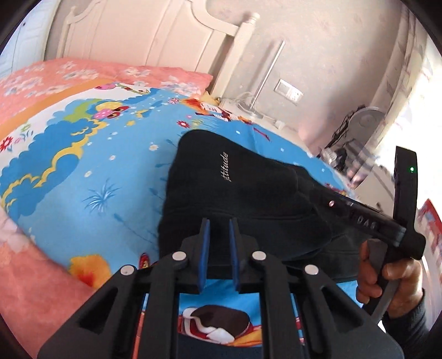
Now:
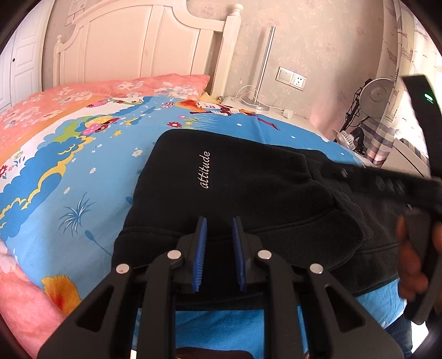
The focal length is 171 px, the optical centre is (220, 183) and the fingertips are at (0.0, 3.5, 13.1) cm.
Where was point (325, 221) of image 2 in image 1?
[304, 221]
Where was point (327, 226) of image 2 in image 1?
[305, 226]
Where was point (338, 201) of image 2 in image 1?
[313, 210]
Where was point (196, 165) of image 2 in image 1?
[218, 164]
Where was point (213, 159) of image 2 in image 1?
[231, 160]
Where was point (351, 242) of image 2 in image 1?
[320, 241]
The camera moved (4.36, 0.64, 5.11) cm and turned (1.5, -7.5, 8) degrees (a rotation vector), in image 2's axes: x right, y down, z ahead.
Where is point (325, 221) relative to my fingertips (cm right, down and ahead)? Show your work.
In image 1: (304, 221)
Lens distortion: too large to triangulate
Estimated depth ≈ 13.9 cm
Right of the camera ≈ 10.0 cm
Down from the camera ≈ 3.7 cm
From the fingertips = (right, down, depth) − fingertips = (10.0, 3.7, 13.9) − (0.0, 3.5, 13.1) = (10.0, 0.2, 0.8) cm
Would the fingertips close on that exact spot? no
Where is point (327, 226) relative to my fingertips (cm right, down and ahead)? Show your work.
In image 1: (305, 226)
Lens distortion: too large to triangulate
Estimated depth ≈ 13.3 cm
Right of the camera ≈ 9.9 cm
Down from the camera ≈ 4.1 cm
From the fingertips = (right, down, depth) − fingertips = (9.9, 4.1, 13.3) − (0.0, 3.5, 13.1) = (9.9, 0.6, 0.2) cm
Would the fingertips close on that exact spot? no
